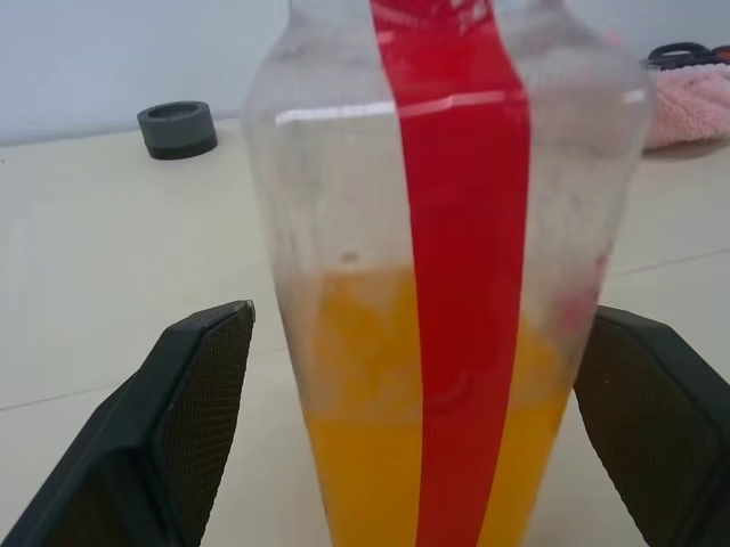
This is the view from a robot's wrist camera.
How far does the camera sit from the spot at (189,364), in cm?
6.8 cm.
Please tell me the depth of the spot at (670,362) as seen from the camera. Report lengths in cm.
6.7 cm.
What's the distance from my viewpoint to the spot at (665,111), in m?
0.304 m.
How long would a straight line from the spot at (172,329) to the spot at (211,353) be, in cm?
0.8 cm.
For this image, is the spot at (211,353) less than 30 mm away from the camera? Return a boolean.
False
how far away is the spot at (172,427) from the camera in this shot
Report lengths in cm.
6.1 cm.
